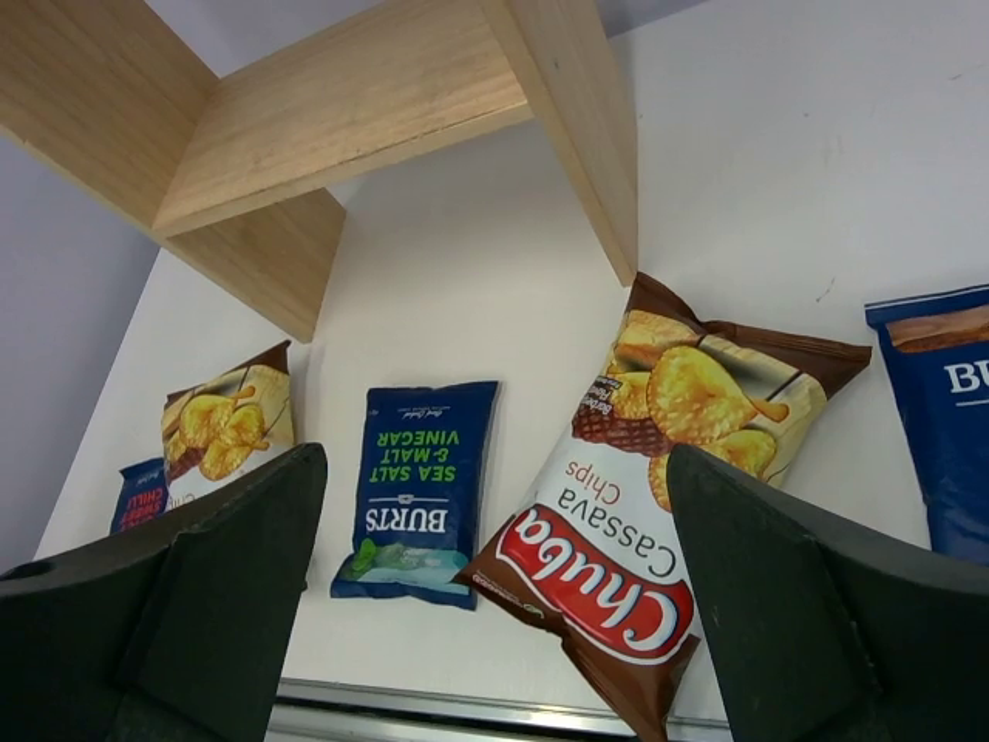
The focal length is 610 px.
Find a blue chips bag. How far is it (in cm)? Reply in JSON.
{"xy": [421, 478], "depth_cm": 51.6}
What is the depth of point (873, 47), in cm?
54.3
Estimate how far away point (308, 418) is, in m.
0.66
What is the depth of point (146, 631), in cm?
7.5
